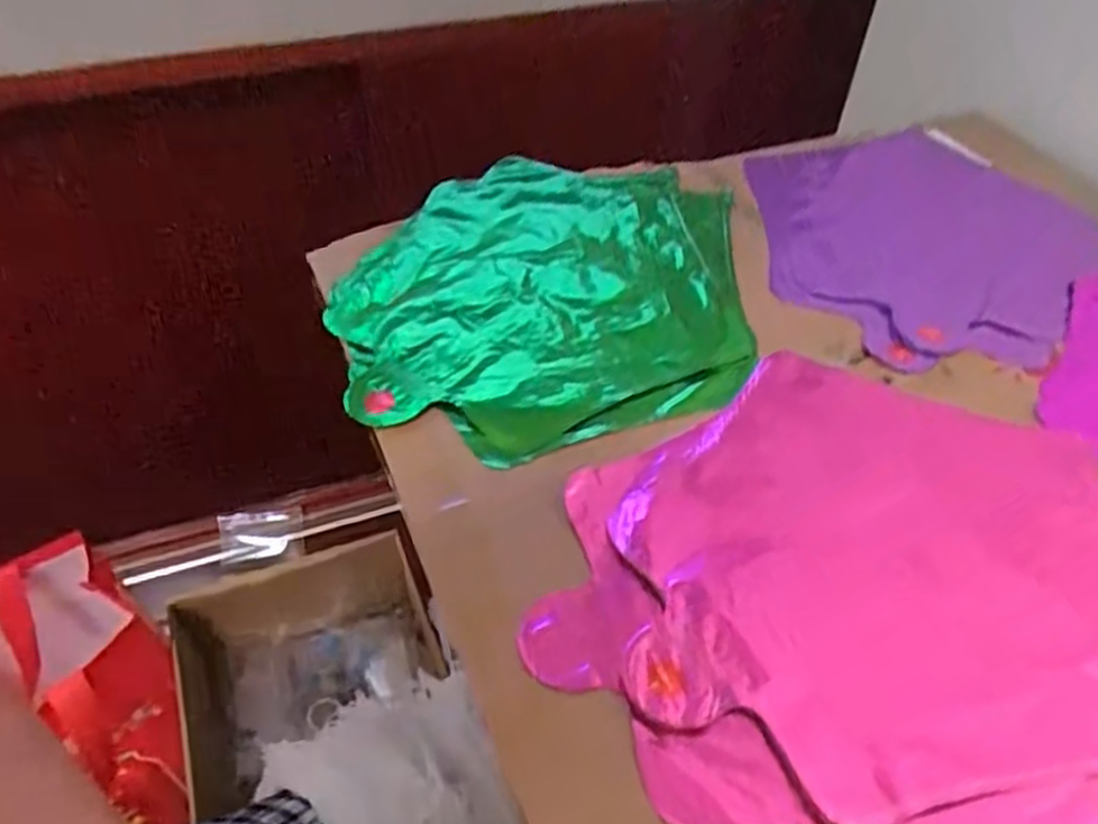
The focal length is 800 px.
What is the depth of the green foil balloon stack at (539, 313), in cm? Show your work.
Opposite edges: (322, 321), (748, 321)
Real size ≈ 26.4 cm
Size in the image = 748 − 322 = 426 px
Distance from the camera = focal length × real size / size in the image = 800 × 26.4 / 426 = 49.6 cm
